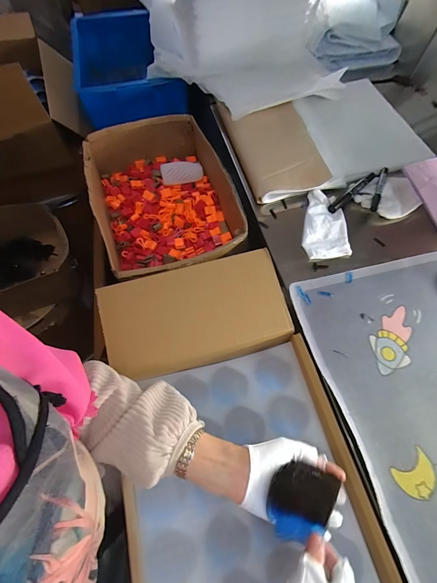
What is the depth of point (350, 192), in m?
0.59
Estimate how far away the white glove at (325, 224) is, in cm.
56.4
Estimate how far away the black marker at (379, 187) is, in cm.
60.4
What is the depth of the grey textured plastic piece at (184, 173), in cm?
74.2
